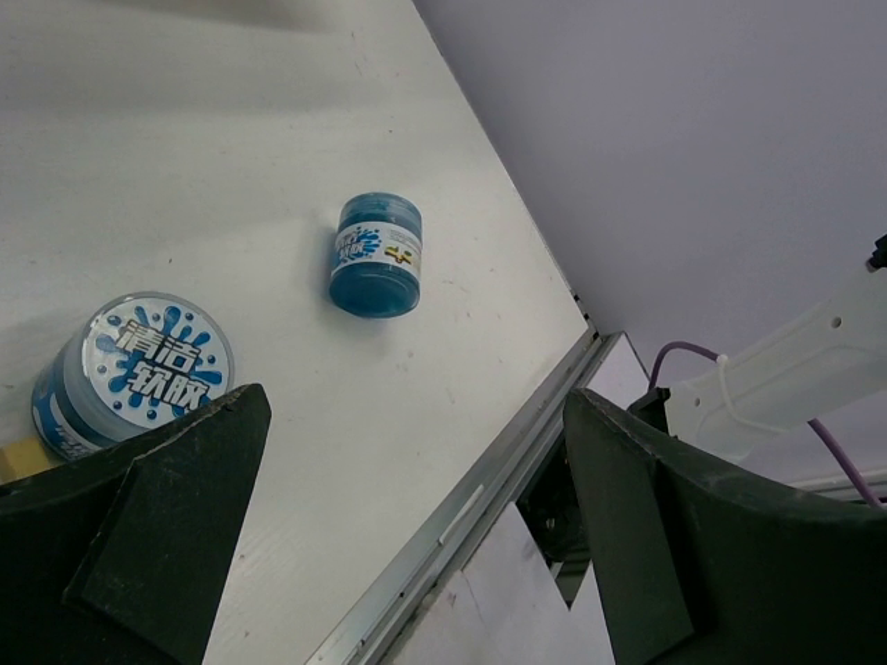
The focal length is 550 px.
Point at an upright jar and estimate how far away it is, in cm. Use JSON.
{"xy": [133, 366], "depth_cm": 21.6}
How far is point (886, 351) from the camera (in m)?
0.301
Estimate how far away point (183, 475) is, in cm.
10.3
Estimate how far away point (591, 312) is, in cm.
77.4
